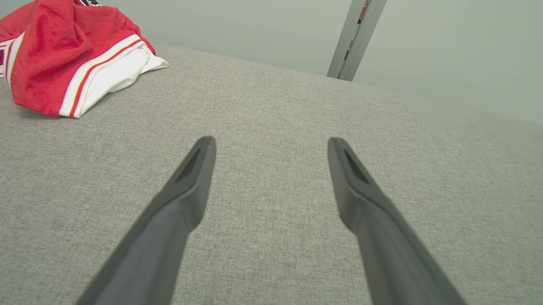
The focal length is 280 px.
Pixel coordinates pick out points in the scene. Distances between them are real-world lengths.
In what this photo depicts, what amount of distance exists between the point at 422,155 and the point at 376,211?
27.1 cm

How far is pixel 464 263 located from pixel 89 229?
27.1 cm

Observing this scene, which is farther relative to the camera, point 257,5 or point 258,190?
point 257,5

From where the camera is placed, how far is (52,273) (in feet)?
0.52

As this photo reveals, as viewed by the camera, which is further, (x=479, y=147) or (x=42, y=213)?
(x=479, y=147)

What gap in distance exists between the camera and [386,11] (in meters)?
0.65

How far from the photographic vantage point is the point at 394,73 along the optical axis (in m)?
0.75

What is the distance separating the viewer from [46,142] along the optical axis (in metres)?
0.22

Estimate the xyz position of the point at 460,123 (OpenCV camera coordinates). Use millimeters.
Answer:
(274, -42, 402)

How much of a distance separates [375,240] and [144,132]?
0.23m

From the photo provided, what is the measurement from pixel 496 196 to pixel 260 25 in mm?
581

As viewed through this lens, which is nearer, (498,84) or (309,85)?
(309,85)

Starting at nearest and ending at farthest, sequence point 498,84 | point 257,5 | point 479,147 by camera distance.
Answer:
point 479,147 < point 257,5 < point 498,84

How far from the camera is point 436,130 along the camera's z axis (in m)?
0.36

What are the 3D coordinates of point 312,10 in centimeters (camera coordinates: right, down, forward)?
(10.0, -34.1, 64.4)

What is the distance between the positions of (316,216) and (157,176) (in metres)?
0.13

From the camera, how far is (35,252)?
0.532 feet

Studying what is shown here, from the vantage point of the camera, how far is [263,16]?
65.0 cm

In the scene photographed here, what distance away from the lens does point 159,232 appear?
0.222ft

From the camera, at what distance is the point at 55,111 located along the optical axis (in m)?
0.24

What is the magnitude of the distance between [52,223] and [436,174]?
0.33m

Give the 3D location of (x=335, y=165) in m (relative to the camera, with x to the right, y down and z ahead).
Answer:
(0.023, 0.005, 0.100)

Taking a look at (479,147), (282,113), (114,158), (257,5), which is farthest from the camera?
(257,5)
